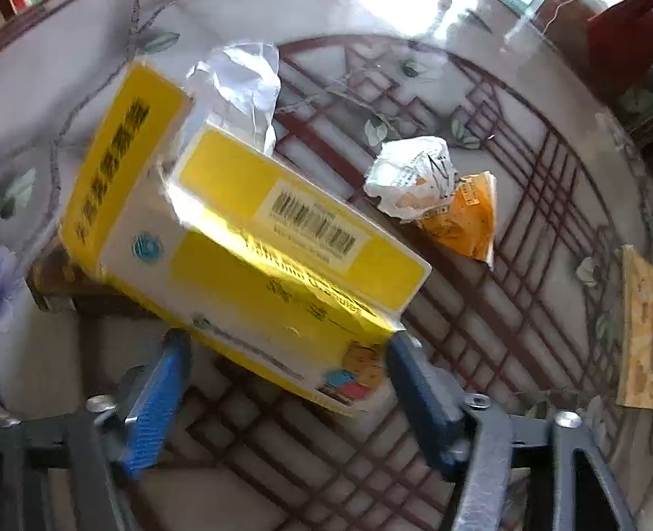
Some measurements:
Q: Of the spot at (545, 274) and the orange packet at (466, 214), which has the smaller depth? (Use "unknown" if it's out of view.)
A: The orange packet at (466, 214), by the look of it.
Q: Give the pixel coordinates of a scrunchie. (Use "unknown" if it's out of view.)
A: unknown
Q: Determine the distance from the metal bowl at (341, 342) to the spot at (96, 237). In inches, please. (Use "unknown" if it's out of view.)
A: unknown
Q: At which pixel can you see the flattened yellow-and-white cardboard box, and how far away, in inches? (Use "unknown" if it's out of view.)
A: (235, 241), 4.1 inches
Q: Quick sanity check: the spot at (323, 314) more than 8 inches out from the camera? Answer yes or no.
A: no
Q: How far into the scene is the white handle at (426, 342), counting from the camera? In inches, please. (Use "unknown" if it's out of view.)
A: unknown
